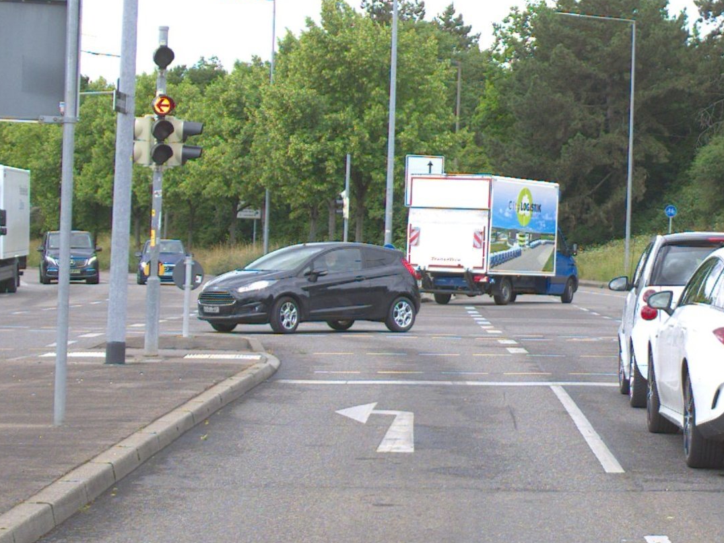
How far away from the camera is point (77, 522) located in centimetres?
1156

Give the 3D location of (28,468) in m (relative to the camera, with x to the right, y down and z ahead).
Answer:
(-1.88, 1.10, 13.15)

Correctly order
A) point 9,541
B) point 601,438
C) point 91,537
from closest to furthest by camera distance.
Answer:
point 9,541
point 91,537
point 601,438

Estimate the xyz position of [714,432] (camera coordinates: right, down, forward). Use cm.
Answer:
(220, 100, 1435)

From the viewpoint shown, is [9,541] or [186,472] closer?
[9,541]

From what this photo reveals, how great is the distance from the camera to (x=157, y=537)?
1138cm

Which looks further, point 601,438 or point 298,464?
point 601,438

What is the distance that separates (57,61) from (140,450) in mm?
3072

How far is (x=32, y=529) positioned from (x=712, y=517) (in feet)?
12.2

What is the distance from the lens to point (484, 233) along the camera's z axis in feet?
191

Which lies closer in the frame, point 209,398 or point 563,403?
point 209,398

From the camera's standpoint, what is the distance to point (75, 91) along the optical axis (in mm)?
15989

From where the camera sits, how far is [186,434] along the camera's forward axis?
15829 millimetres

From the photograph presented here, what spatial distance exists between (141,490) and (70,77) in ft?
12.6

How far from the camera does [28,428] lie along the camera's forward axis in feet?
52.0

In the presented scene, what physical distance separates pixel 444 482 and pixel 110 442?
2.32 m

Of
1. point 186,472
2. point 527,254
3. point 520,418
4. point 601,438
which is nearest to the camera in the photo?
point 186,472

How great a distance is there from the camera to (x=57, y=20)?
627 inches

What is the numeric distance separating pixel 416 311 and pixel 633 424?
19.5m

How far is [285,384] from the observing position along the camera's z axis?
22967 millimetres

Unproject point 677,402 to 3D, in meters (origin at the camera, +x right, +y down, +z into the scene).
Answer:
(2.34, 0.96, 17.02)

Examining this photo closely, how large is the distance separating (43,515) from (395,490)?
9.41 ft

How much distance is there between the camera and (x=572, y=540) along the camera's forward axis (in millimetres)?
11409
